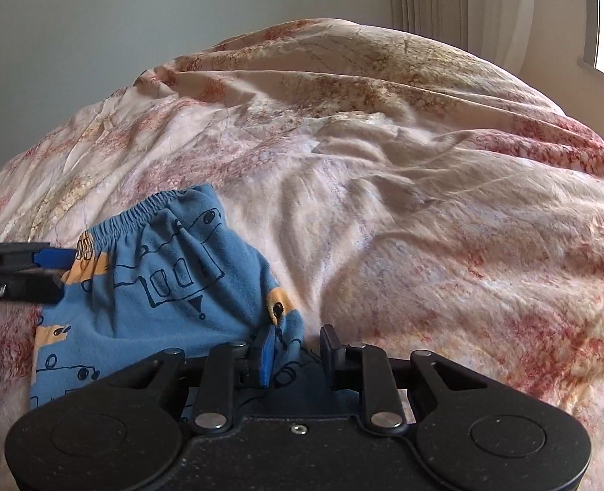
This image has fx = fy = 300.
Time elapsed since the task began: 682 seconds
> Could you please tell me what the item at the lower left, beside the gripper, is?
It is a blue garment with a gathered elastic waistband, orange patches and dark line drawings.
> If you measured straight from the pink floral bedspread at x=416, y=209 to the spot at x=200, y=128 with a ruler, what would you get? (Unit: inches) A rough figure will do. Just the number.
11
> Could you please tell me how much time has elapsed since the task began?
682 seconds
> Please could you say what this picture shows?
The picture shows a black gripper close to a blue patterned garment on a bed covered in pale, reddish-patterned fabric.
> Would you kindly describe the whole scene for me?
A black gripper is at the bottom of the view, next to a blue patterned garment lying on rumpled bedding. The bedding is pale pink and cream with reddish and brownish patterning. Behind it are a plain grey wall and some curtains, with part of a window frame at the upper right.
